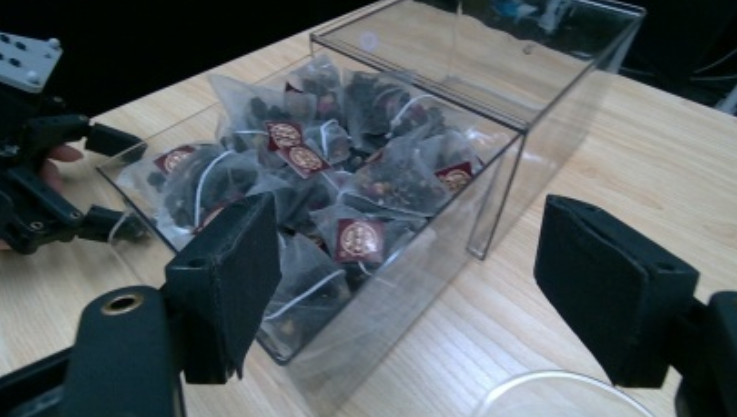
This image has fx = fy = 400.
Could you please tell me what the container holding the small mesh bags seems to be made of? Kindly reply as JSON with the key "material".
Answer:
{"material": "clear plastic"}
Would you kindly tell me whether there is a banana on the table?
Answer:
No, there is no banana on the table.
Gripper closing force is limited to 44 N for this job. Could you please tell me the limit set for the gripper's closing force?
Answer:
44 N
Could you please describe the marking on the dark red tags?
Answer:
A pale round emblem
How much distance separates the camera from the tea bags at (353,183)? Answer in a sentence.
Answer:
From the lens, the tea bags at (353,183) are about 18.9 cm away.
